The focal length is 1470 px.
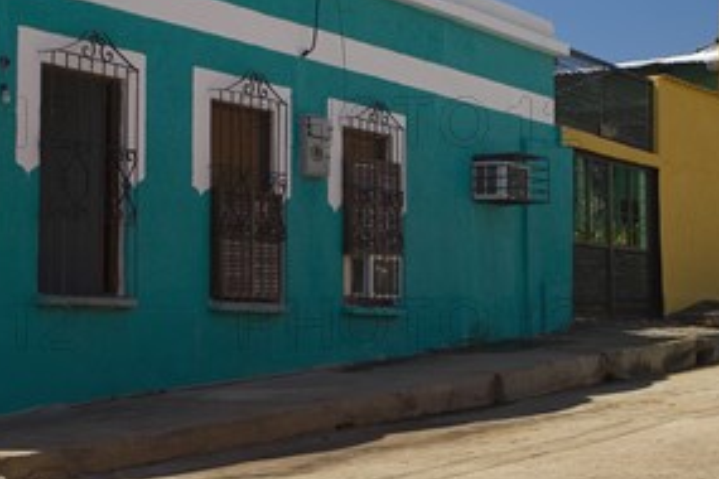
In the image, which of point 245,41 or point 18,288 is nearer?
point 18,288

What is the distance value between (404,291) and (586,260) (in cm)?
440

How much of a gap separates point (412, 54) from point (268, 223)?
3229 millimetres

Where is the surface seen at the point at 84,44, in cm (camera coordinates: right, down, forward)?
(-218, -156, 1189)

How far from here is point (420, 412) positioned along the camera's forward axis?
12320 millimetres

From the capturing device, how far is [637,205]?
67.2 feet

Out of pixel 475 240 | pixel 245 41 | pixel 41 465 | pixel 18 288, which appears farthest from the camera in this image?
pixel 475 240

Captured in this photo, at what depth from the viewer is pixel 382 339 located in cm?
1527

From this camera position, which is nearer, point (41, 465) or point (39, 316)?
point (41, 465)

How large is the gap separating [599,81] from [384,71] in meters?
5.31

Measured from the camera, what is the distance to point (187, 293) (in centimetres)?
1287

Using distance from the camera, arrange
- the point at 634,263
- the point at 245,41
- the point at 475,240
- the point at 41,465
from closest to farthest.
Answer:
the point at 41,465
the point at 245,41
the point at 475,240
the point at 634,263

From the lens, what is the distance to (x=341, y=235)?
1475cm

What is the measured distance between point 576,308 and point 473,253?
2.69m

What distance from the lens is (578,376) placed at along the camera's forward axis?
14530mm

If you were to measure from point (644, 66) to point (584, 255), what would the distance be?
23.1ft

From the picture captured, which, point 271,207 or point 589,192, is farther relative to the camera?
point 589,192

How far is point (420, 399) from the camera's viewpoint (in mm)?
12317

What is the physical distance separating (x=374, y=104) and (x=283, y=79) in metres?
1.50

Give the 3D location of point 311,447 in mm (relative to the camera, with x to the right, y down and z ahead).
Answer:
(-329, 1451, 10415)

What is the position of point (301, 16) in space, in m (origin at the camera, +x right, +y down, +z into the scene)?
(-0.56, -2.16, 14.33)

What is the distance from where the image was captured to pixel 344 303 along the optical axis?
14726 mm

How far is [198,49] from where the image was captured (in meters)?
13.1
